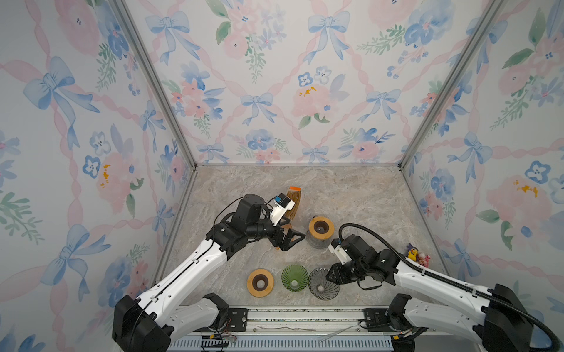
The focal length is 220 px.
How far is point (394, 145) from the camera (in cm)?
119.3
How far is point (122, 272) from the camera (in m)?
0.73
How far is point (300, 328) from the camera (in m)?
0.74
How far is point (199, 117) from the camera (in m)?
1.05
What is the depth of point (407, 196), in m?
1.12
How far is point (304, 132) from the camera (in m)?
1.13
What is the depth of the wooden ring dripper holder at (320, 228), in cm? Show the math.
Edge pixels: (312, 236), (329, 220)
Physical span: about 9.7 cm
Apparent span = sqrt((329 - 312)^2 + (236 - 220)^2) = 23 px
Distance from the camera = focal length * physical span / apparent span = 220 * 9.7 / 23 = 92.8 cm
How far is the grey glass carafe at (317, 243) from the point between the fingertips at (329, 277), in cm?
14.4
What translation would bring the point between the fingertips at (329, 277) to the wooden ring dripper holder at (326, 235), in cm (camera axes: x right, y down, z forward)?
0.1, -14.2, 5.5
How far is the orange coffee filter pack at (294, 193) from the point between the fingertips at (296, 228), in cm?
30.8
